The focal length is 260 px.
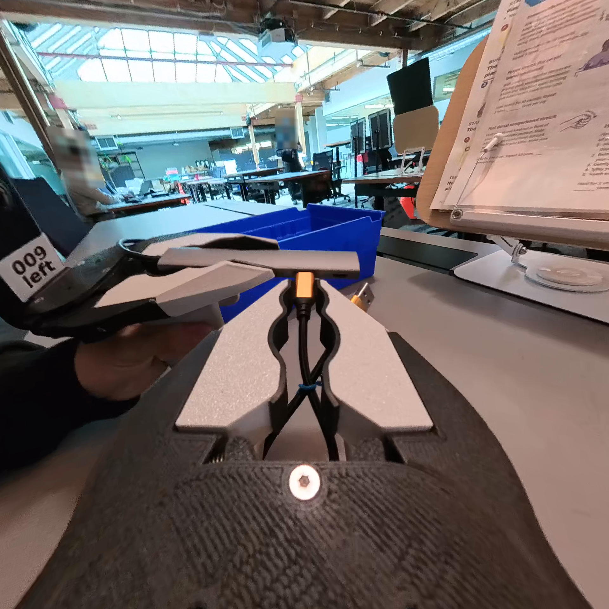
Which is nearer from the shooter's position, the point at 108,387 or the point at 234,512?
the point at 234,512

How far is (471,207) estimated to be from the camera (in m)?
0.290

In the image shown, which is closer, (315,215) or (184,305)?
(184,305)

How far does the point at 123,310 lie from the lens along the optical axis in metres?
0.136

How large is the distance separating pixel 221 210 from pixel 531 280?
1.222m

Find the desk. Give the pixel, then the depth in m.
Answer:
(478, 346), 0.257 m

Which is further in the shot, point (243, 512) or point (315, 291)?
point (315, 291)

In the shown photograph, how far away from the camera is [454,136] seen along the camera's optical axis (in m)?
0.328

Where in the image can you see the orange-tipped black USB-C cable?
(304, 288)

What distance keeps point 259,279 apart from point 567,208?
0.955 feet

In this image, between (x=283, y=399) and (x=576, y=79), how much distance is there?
397mm

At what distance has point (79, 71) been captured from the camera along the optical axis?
15.636 ft

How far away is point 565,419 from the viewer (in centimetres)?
18.2

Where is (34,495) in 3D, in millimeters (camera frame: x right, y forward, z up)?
(-190, 180, -135)

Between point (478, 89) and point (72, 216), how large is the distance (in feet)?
5.039

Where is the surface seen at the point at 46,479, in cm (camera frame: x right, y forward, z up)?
(-19.0, 18.9, -12.9)

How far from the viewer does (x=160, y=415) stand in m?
0.065

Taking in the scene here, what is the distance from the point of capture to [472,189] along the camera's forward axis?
29.7 cm

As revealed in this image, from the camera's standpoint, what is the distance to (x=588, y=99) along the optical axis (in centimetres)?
23.6
